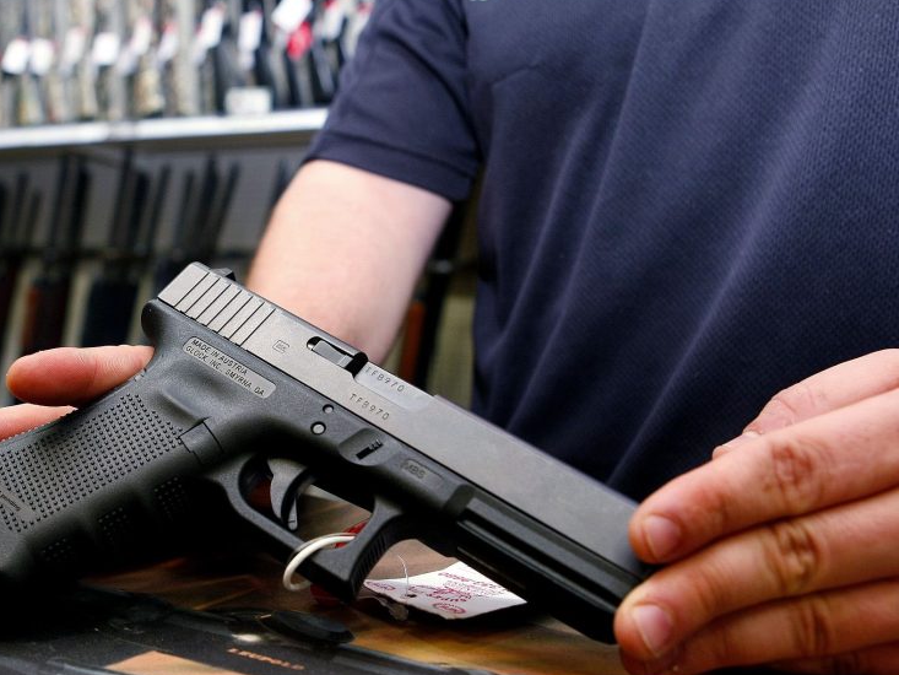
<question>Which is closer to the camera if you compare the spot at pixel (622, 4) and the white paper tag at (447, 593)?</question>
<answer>The white paper tag at (447, 593).</answer>
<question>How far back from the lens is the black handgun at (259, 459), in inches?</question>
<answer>Approximately 15.7 inches.</answer>
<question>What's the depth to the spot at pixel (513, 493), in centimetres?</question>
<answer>Approximately 36.0 centimetres.</answer>
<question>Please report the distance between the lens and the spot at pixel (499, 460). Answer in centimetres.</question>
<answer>Approximately 36.8 centimetres.</answer>
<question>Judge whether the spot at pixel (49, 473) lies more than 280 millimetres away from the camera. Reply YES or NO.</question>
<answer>YES.</answer>
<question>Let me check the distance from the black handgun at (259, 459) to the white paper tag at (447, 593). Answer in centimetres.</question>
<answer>Approximately 6.8 centimetres.</answer>
